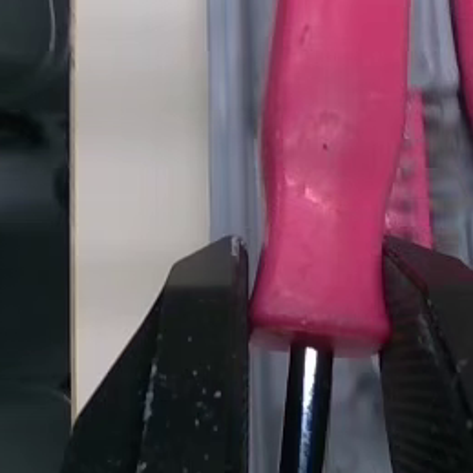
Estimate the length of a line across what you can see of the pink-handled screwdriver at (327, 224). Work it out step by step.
Actual size ~ 1.5 cm
Edge pixels: (267, 220), (382, 228)
Size in pixels = sqrt((382 - 267)**2 + (228 - 220)**2) = 115 px
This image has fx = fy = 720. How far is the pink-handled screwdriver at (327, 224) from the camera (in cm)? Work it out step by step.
Depth = focal length * actual size / size in pixels = 720 * 1.5 / 115 = 9.4 cm
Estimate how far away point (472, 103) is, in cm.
17.0
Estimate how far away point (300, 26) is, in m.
0.100
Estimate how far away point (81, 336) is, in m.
0.182
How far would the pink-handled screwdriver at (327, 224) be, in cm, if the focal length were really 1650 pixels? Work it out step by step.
Depth = focal length * actual size / size in pixels = 1650 * 1.5 / 115 = 21.5 cm
